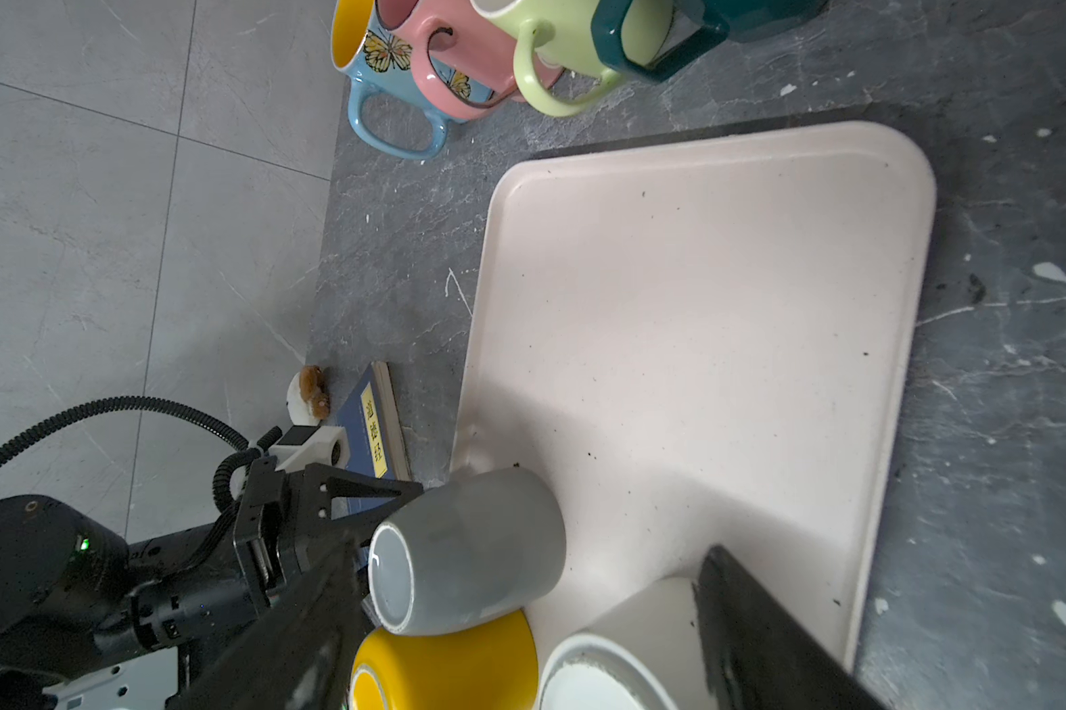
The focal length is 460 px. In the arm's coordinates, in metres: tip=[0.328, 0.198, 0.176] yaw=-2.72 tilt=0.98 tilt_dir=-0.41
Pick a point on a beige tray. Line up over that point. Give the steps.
Beige tray: pixel (703, 278)
Going straight down, the gripper lands at: (786, 478)
Offset right in the picture ≈ -0.031 m
Offset up in the picture ≈ 0.093 m
Picture right, in the arm's axes = (cos(yaw), sin(yaw)) = (cos(-2.72), sin(-2.72)) = (-0.912, -0.409)
Picture up, in the arm's axes = (-sin(yaw), cos(yaw)) = (0.409, -0.912)
Move = offset right × picture right + offset up × picture up = -0.031 × (-0.912, -0.409) + 0.093 × (0.409, -0.912) = (0.066, -0.072) m
New position = tip + move = (0.328, 0.198) + (0.066, -0.072) = (0.394, 0.126) m
Distance to move = √(0.066² + (-0.072)²) = 0.098 m
Lined up already (within 0.02 m)? 0.098 ≥ 0.02, so no
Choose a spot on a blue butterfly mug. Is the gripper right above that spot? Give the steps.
Blue butterfly mug: pixel (369, 55)
Going straight down, the gripper lands at: (786, 478)
Offset right in the picture ≈ -0.218 m
Offset up in the picture ≈ 0.260 m
Picture right, in the arm's axes = (cos(yaw), sin(yaw)) = (cos(-2.72), sin(-2.72)) = (-0.912, -0.409)
Picture up, in the arm's axes = (-sin(yaw), cos(yaw)) = (0.409, -0.912)
Move = offset right × picture right + offset up × picture up = -0.218 × (-0.912, -0.409) + 0.260 × (0.409, -0.912) = (0.305, -0.148) m
New position = tip + move = (0.328, 0.198) + (0.305, -0.148) = (0.633, 0.050) m
Distance to move = √(0.305² + (-0.148)²) = 0.339 m
Lined up (within 0.02 m)? 0.339 ≥ 0.02, so no
